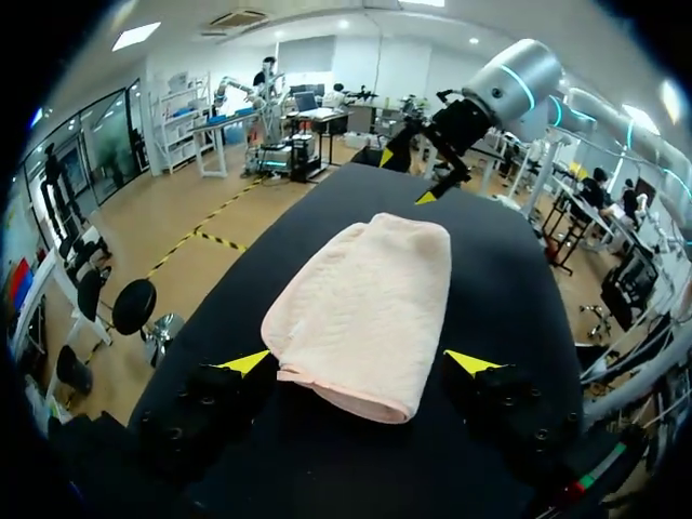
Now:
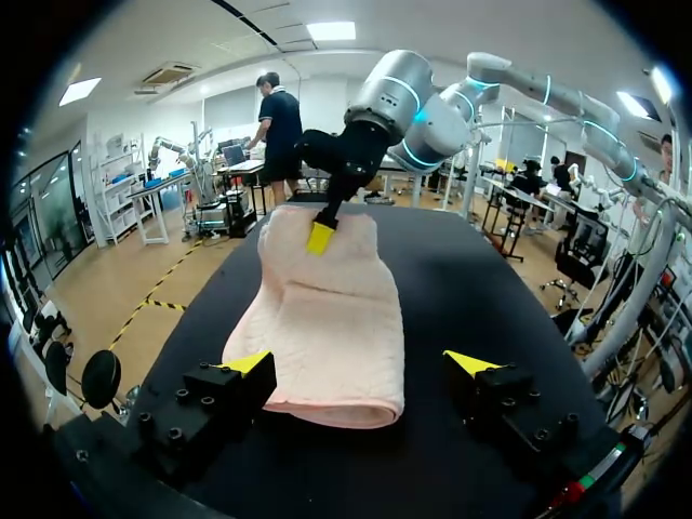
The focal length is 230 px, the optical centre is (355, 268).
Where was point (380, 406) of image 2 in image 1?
[394, 407]
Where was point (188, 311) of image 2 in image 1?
[236, 266]
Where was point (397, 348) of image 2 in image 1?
[428, 354]
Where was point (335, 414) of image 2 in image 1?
[354, 403]
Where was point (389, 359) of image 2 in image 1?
[417, 364]
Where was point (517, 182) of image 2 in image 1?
[586, 193]
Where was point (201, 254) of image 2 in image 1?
[259, 193]
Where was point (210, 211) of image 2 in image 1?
[273, 152]
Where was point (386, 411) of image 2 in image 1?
[399, 413]
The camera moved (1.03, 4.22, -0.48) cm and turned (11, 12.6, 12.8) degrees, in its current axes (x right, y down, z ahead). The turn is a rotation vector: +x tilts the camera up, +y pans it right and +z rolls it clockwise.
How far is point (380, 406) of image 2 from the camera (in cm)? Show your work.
Match in image 1: (394, 407)
Lens distortion: too large to triangulate
Estimated depth ≈ 17.4 cm
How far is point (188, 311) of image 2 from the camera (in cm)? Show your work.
Match in image 1: (236, 266)
Lens distortion: too large to triangulate
Estimated depth ≈ 30.2 cm
